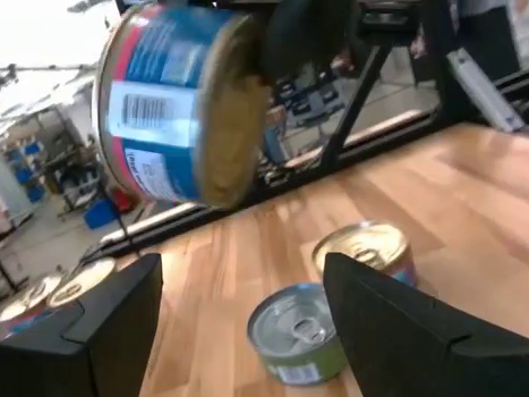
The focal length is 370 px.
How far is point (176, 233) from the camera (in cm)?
70.2
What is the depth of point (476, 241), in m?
0.335
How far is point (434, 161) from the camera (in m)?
0.516
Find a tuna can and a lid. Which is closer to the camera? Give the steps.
Tuna can: at (372, 242), depth ≈ 33.3 cm
Lid: at (291, 327), depth ≈ 29.5 cm
Comparison: 29.5 < 33.3
Answer: lid
